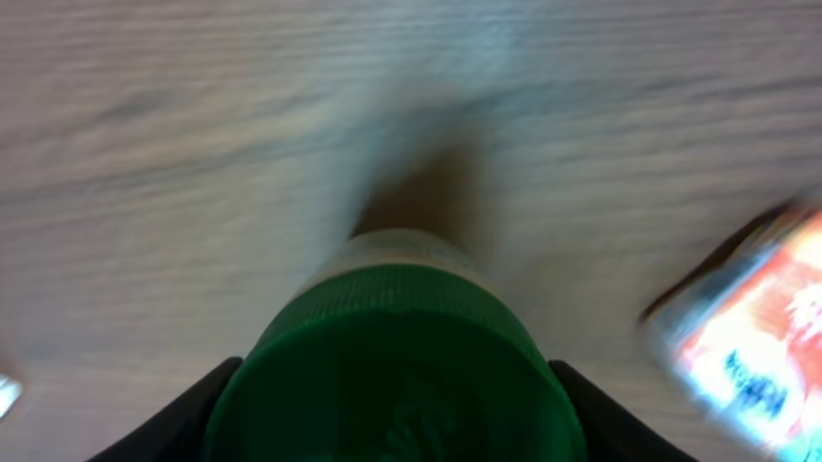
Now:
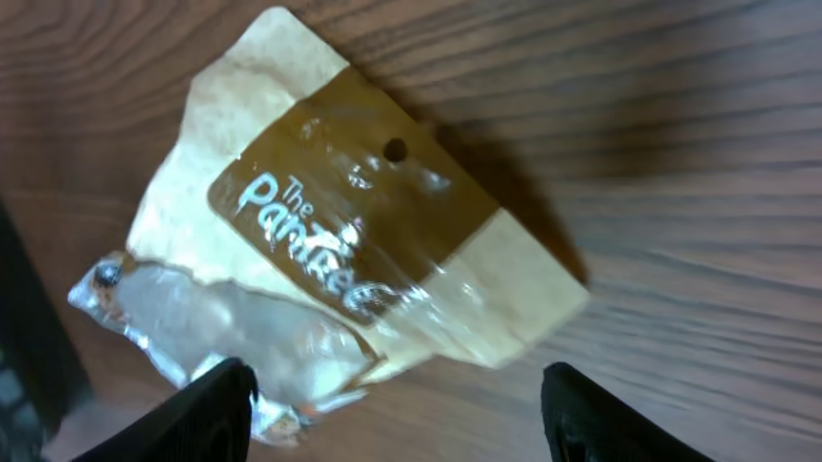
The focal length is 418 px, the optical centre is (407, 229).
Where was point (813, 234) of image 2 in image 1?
[99, 361]
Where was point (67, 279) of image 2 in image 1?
out of view
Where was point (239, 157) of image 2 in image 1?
out of view
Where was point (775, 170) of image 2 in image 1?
[69, 329]
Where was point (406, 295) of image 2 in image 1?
out of view
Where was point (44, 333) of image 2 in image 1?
out of view
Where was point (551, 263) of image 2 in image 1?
out of view
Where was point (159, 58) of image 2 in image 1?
out of view
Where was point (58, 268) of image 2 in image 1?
out of view
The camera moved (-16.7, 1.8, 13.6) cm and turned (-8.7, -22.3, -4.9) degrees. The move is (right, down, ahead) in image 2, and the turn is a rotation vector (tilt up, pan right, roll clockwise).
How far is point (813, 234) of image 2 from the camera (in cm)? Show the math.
Same point in image 1: (99, 361)
Lens distortion: small
Without the rotation = (99, 361) rotated by (8.7, 22.3, 4.9) degrees = (302, 262)
Parallax in x = 302 - 813 = -511 px
Pixels from centre = 302 - 407 = -105 px
Depth = (focal length * move right - pixels from centre * move ahead) / parallax = (418 * (-16.7) - (-105) * 13.6) / (-511) = (-6980.6 - (-1428)) / (-511) = -5552.6 / (-511) = 10.9 cm
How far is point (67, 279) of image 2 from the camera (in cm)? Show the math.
Same point in image 1: out of view, so can't triangulate
Depth: about 32.5 cm
